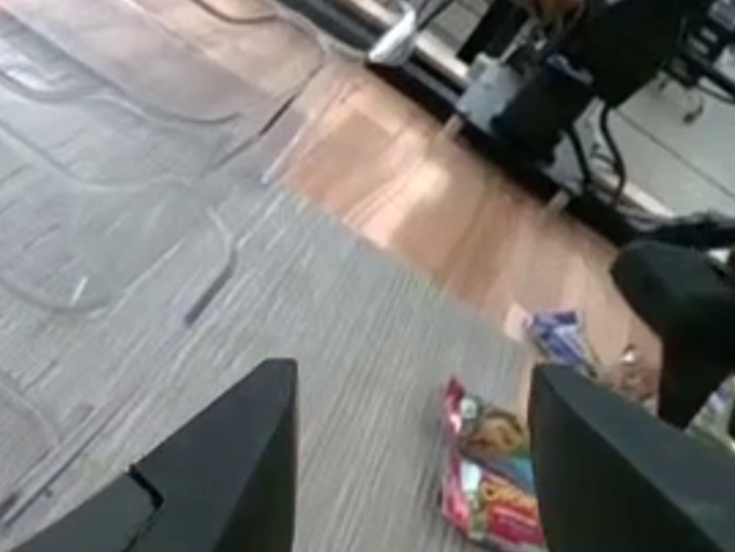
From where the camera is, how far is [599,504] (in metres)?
0.085

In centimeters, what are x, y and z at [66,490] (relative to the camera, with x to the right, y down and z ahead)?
(-9.9, 7.1, 29.1)

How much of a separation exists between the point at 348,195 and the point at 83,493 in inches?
11.79

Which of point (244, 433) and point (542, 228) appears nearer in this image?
point (244, 433)

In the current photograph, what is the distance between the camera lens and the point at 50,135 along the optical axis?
43.1cm

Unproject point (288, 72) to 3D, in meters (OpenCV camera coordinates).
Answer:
(-0.058, -0.149, 0.643)

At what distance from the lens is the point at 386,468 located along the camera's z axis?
0.384 meters

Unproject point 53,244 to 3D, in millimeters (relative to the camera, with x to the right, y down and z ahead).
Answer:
(-134, -13, 374)

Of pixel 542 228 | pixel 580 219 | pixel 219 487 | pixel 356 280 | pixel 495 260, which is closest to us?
pixel 219 487

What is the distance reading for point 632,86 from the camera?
700 millimetres

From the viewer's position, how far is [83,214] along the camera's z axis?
0.399 meters

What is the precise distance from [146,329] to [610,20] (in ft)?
1.512

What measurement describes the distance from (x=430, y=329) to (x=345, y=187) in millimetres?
121

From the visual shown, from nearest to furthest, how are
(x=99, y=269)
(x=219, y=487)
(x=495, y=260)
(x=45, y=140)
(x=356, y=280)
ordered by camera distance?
(x=219, y=487), (x=99, y=269), (x=45, y=140), (x=356, y=280), (x=495, y=260)

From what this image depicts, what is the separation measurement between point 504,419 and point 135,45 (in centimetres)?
32.3

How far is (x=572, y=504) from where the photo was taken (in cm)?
9.2

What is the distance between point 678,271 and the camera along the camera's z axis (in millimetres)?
425

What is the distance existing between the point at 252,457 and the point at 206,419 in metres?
0.010

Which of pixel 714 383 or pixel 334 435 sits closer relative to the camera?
pixel 334 435

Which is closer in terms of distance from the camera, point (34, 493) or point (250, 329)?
point (34, 493)

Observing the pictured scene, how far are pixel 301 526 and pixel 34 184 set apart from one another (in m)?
0.194

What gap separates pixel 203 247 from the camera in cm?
42.9

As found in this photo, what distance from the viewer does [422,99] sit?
751mm
